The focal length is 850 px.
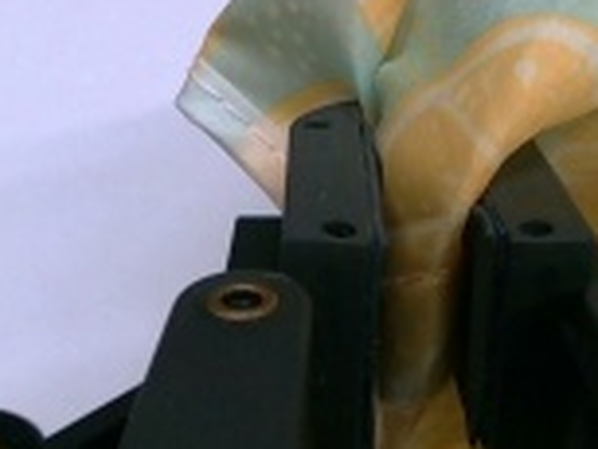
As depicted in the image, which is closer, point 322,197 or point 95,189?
point 322,197

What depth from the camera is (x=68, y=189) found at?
0.849ft

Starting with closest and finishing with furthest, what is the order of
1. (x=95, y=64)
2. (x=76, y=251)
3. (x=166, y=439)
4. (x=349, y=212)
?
(x=166, y=439) < (x=349, y=212) < (x=76, y=251) < (x=95, y=64)

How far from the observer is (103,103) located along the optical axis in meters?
0.279

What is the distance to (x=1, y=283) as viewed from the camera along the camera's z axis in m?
0.241

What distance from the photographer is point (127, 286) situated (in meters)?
0.239

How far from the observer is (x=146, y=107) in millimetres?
278

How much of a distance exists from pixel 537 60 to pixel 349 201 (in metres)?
0.029

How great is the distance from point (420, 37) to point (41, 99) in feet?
0.661

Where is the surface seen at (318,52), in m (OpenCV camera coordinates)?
(0.003, -0.025, 0.122)

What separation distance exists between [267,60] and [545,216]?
0.063 m

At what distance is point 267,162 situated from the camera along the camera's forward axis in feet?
0.456

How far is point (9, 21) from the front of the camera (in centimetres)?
30.4

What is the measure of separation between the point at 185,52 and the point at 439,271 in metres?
0.216

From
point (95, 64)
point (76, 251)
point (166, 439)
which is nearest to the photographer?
point (166, 439)

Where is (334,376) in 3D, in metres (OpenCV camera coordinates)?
(0.004, 0.015, 0.084)

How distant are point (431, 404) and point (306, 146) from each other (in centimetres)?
3.4

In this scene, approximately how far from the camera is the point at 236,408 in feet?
0.206

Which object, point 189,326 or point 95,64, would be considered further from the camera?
point 95,64

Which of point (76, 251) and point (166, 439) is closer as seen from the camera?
point (166, 439)

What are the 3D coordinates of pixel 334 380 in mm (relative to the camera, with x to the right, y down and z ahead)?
(4, 15, 84)

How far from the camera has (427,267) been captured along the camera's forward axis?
0.308 feet

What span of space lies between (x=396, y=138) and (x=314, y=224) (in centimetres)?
2.1
